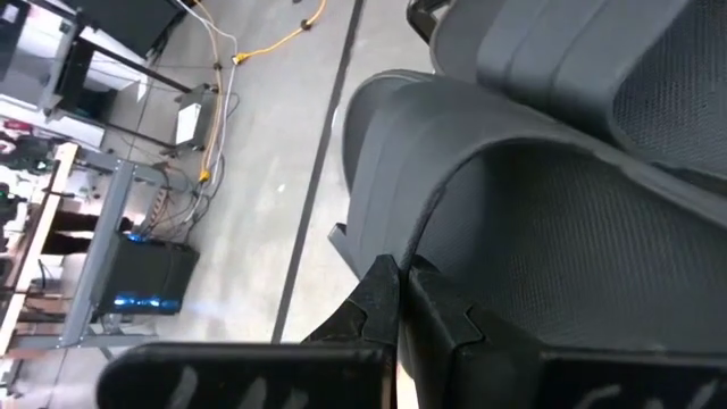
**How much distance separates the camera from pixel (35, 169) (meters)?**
Its depth is about 2.261 m.

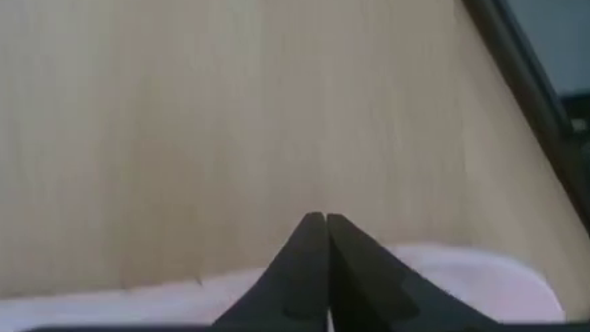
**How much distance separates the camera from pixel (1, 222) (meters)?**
Its depth is about 0.145 m.

